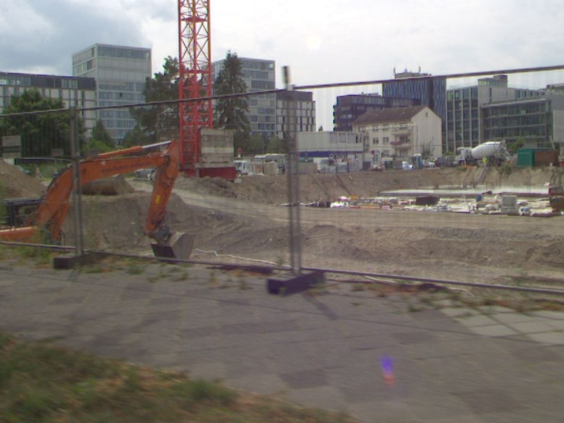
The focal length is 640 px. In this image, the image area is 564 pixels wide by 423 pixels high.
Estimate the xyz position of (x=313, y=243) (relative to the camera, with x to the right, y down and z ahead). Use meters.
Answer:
(1.57, 1.47, 31.13)

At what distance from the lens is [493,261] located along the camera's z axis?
2632 cm

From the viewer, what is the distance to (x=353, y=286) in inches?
907

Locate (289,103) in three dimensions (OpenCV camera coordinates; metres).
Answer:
(0.09, -1.05, 6.52)

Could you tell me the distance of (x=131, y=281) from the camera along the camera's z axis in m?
7.37

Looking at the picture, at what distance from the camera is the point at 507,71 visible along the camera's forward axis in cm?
513

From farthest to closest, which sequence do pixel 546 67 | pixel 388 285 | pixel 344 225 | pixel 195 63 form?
pixel 195 63 > pixel 344 225 > pixel 388 285 > pixel 546 67

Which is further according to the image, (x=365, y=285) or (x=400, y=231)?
(x=400, y=231)

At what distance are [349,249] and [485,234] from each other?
616cm

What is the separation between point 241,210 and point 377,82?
34699 millimetres

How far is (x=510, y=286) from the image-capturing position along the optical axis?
2304cm

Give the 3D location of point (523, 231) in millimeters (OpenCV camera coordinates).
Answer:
(10782, 868, 27897)

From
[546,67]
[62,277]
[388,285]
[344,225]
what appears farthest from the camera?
[344,225]

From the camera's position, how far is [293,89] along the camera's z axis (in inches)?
255

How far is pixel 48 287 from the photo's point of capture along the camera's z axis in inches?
282

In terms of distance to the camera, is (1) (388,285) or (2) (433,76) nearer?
(2) (433,76)

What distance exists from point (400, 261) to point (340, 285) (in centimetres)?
488

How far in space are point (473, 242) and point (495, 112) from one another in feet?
76.6

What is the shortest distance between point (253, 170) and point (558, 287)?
4708cm

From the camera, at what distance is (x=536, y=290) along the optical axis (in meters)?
22.6

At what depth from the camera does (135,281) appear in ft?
24.2

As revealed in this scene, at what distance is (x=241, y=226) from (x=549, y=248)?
1645 centimetres

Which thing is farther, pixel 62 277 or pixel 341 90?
pixel 62 277
